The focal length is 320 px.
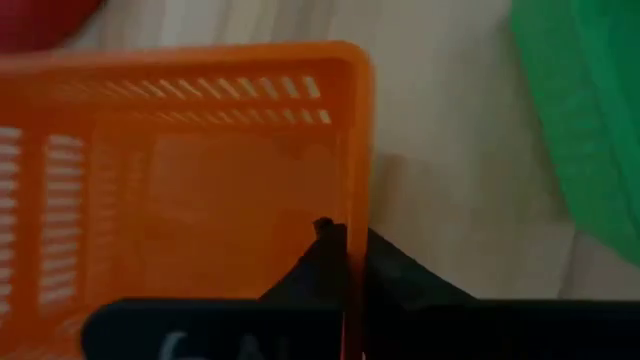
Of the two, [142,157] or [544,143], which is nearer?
[544,143]

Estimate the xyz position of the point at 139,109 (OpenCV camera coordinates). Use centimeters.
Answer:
(-8.0, -3.2, 14.1)

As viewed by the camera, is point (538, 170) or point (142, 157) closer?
point (538, 170)

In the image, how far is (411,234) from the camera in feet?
0.462

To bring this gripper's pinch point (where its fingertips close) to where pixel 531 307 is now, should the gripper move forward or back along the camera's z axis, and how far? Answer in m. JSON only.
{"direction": "back", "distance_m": 0.074}

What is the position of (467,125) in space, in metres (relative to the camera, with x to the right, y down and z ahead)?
(0.061, -0.024, 0.135)

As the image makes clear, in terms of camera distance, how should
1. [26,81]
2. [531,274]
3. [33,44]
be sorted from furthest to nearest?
[33,44] > [531,274] > [26,81]

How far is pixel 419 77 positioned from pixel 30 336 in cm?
19.9

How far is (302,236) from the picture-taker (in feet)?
0.467

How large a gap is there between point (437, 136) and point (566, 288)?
0.082 metres

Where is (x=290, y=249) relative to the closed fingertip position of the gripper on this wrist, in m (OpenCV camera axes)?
(-0.024, 0.010, 0.034)

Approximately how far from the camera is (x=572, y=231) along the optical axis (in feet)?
0.427

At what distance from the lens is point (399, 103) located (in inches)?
5.50

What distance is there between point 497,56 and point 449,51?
1.9cm

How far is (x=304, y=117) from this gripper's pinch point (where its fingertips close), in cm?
5.5

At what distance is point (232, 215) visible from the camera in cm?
14.7

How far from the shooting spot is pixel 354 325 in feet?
0.259

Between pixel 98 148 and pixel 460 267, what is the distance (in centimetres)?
17.7

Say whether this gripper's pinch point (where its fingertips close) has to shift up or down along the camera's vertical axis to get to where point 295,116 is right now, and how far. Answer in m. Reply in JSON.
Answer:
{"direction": "up", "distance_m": 0.046}

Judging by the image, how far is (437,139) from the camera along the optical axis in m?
0.138

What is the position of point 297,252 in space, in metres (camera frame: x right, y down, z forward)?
(-0.011, 0.031, 0.143)

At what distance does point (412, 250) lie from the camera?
0.141 meters

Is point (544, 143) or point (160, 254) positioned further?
point (160, 254)

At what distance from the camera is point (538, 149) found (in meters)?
0.131

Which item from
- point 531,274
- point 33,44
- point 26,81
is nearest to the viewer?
point 26,81

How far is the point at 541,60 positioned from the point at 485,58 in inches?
0.94

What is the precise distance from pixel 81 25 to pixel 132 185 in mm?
88
